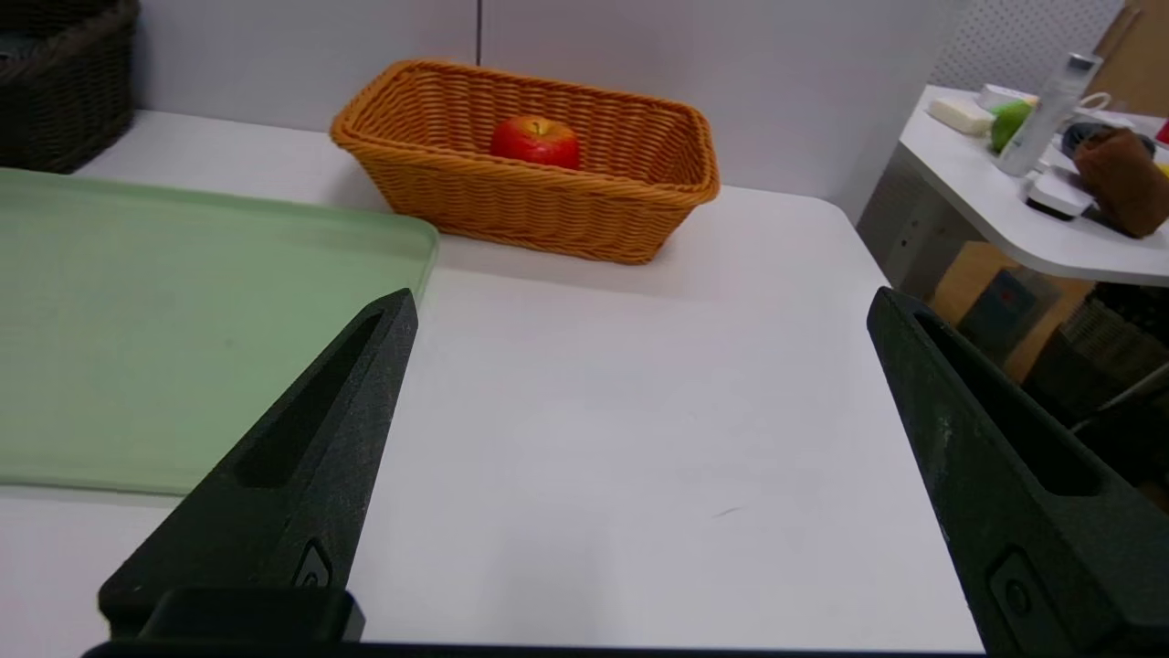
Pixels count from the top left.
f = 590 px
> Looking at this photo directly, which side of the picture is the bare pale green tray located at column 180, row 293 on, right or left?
left
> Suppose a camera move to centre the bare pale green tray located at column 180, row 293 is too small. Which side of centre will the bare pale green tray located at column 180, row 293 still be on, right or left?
left
